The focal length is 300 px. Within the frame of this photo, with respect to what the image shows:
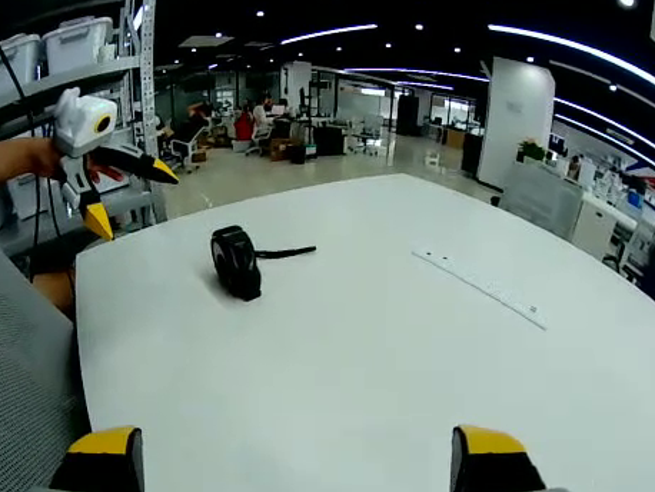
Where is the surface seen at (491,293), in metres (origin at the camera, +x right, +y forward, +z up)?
(0.289, 0.470, -0.074)

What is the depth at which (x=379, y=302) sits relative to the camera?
0.425 m

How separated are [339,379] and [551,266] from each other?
63.2cm

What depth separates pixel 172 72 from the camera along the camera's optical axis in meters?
4.802

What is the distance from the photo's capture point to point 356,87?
229.05 inches

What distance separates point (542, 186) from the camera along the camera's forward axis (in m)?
1.365

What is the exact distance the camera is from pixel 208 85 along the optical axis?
17.321 ft

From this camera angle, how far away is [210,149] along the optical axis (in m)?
5.403

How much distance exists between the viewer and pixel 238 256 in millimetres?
393

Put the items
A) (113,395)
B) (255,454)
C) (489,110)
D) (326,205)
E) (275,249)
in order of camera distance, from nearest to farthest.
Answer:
(255,454)
(113,395)
(275,249)
(326,205)
(489,110)

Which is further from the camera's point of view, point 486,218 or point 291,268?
point 486,218

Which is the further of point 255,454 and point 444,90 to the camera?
point 444,90

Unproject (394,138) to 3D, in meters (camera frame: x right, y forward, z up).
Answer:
(1.425, 6.048, 2.313)

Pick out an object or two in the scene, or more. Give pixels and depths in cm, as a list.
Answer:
- tape measure [236,261]: 39.3 cm

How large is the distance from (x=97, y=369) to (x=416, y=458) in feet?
1.196

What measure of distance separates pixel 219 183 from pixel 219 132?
8.088ft

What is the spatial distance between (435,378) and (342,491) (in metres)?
0.169

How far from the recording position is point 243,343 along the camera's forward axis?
331 mm
